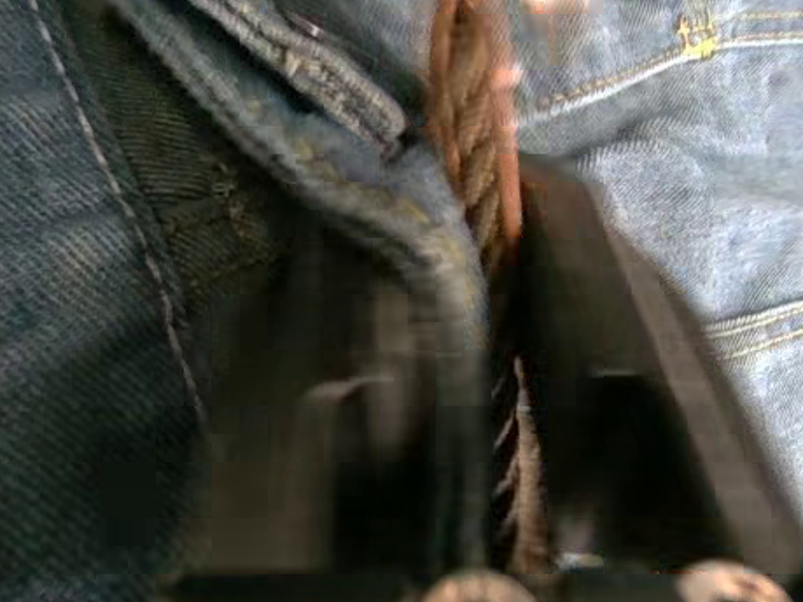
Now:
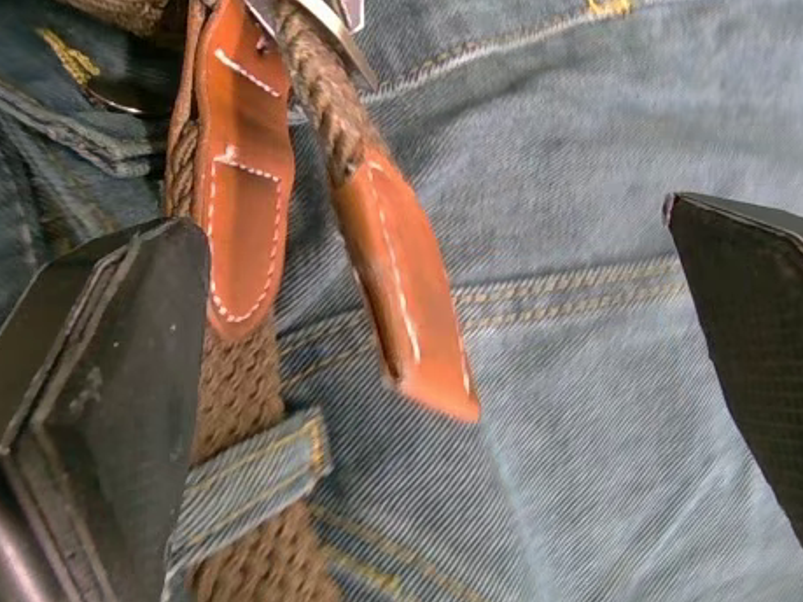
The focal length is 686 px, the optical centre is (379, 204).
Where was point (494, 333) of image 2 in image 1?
hidden
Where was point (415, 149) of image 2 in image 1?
hidden
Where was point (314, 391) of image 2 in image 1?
hidden
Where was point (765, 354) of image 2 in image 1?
on the gripper
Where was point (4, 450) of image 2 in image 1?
on the gripper
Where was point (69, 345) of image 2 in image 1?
on the gripper
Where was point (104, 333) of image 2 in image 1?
on the gripper
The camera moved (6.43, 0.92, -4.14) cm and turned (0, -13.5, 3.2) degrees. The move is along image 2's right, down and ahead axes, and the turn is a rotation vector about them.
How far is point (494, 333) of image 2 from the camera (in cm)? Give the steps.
In image 1: hidden, so can't triangulate
Depth by eye ≈ 17.5 cm
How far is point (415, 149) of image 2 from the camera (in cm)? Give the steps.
In image 1: hidden, so can't triangulate
Depth by eye ≈ 17.6 cm
